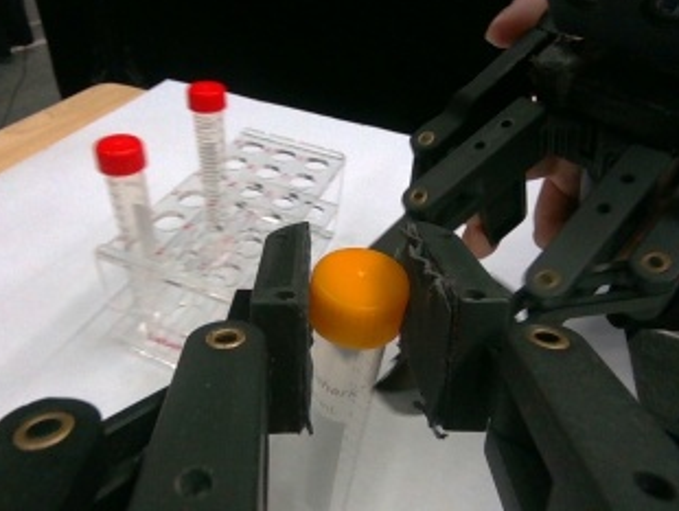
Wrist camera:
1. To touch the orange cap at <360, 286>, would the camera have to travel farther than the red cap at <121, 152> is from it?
no
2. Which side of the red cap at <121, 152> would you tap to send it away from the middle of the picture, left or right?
right
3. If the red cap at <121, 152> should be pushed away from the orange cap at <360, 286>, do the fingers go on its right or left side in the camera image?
right
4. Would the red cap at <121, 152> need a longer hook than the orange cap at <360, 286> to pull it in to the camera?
yes
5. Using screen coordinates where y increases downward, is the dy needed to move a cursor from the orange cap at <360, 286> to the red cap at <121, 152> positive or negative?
negative
